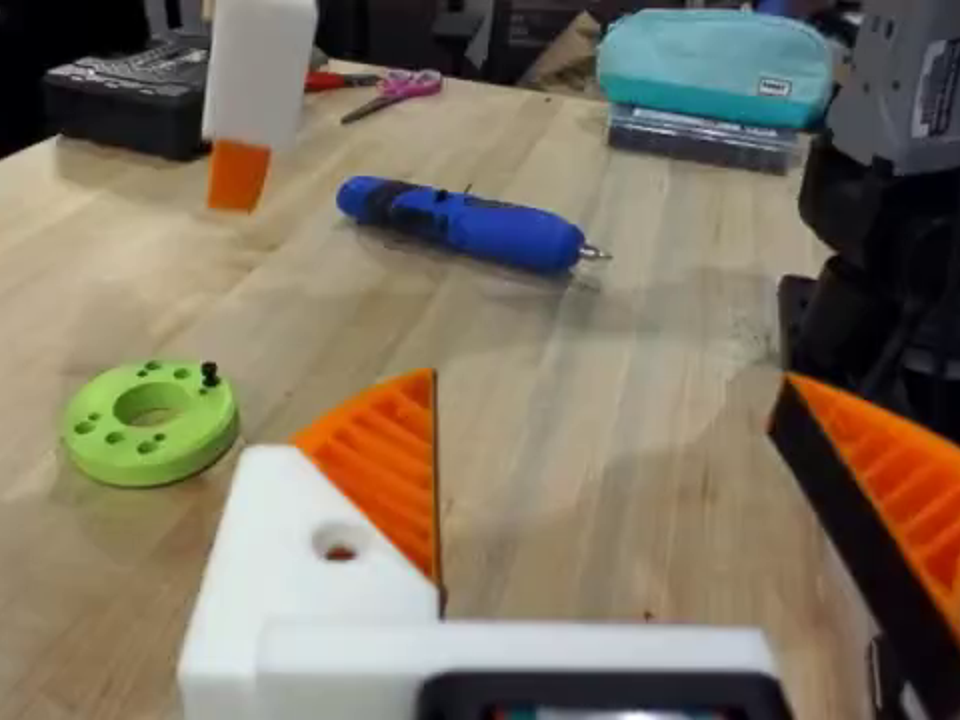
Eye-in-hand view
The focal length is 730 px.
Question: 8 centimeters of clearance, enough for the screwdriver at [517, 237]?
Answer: yes

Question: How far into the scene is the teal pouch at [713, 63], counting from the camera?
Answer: The teal pouch at [713, 63] sits about 73.9 centimeters away.

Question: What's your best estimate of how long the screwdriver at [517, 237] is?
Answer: About 22.7 centimeters, I think.

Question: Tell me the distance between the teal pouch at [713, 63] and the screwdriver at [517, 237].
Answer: I get 36.1 centimeters.

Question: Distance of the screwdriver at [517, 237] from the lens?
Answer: Its depth is about 54.6 centimeters.

